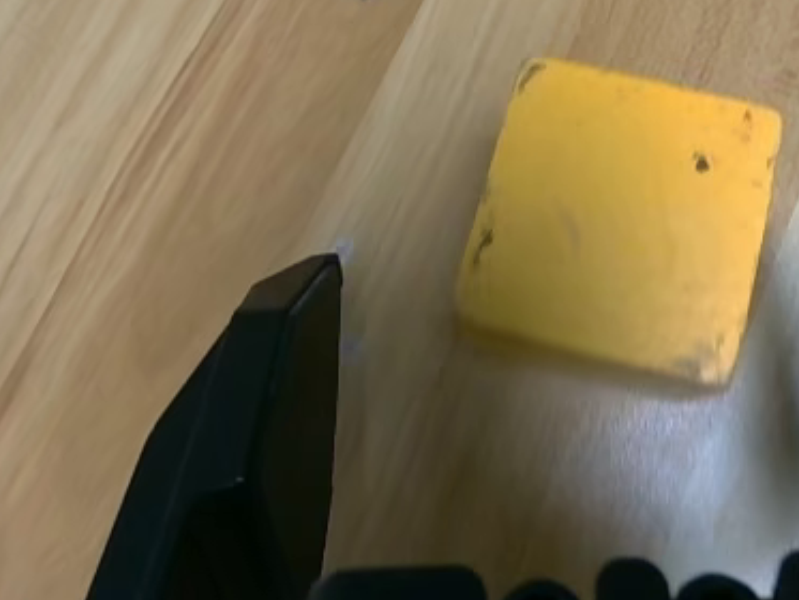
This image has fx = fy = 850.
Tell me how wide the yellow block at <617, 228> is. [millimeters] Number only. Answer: 39
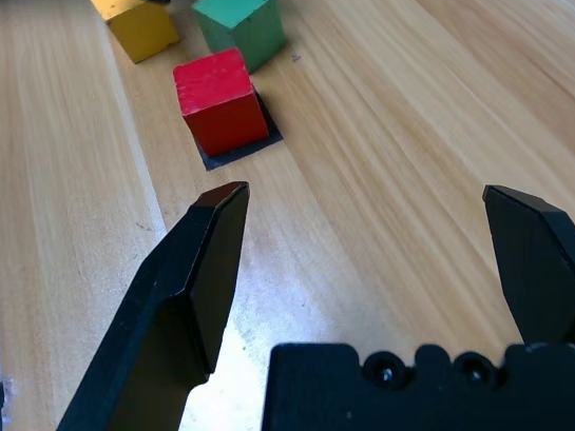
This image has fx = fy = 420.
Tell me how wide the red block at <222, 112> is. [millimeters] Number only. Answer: 39
